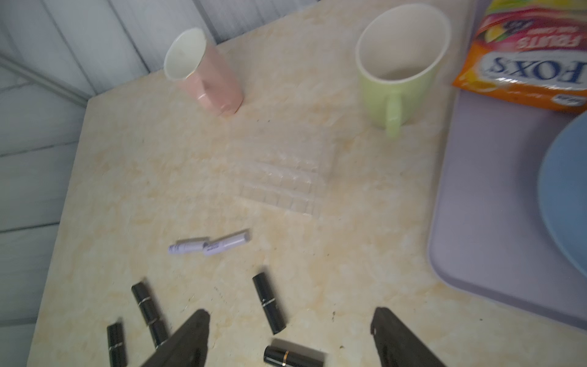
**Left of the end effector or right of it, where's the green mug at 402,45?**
right

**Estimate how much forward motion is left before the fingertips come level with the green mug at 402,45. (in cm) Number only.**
21.8

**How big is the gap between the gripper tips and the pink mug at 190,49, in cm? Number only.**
39.1

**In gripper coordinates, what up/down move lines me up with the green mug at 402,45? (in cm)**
up 12.6

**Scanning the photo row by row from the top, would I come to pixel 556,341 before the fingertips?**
no

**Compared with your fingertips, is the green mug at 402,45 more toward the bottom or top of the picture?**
top

